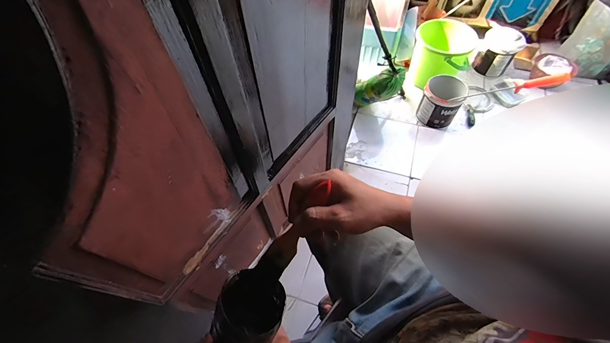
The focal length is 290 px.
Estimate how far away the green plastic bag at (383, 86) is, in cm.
122.7
